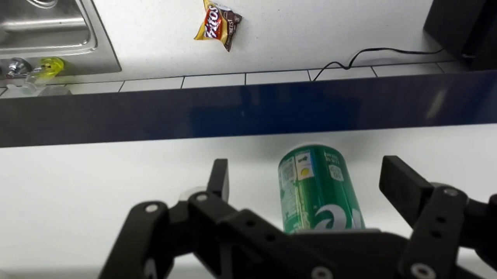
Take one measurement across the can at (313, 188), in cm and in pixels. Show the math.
Actual span: about 5.3 cm
Opposite edges: (279, 191), (352, 185)
Apparent span = sqrt((352 - 279)^2 + (191 - 185)^2) = 73 px
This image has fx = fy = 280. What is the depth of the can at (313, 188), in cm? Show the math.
Depth = focal length * actual span / apparent span = 280 * 5.3 / 73 = 20.3 cm
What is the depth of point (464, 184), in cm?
26.5
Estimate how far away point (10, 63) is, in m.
0.885
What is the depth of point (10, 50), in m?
0.874
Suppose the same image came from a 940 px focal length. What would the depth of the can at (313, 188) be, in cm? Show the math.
Depth = focal length * actual span / apparent span = 940 * 5.3 / 73 = 68.2 cm
